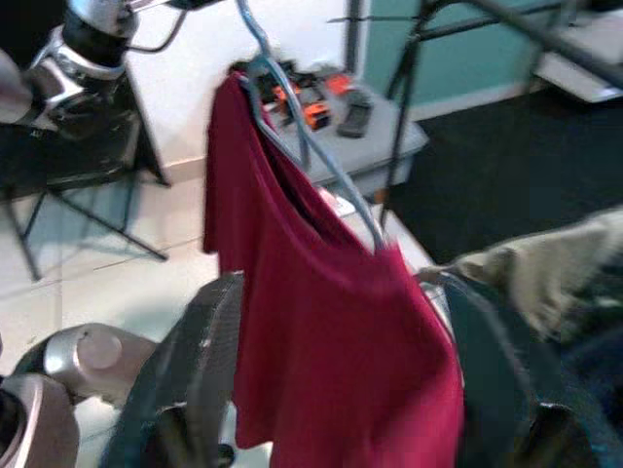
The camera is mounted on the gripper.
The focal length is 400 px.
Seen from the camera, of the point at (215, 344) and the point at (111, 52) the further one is the point at (111, 52).
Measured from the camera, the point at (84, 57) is 36.5cm away.
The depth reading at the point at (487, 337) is 8.3cm.
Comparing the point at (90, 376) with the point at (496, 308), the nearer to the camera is the point at (496, 308).
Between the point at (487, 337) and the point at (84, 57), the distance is 42.3cm.
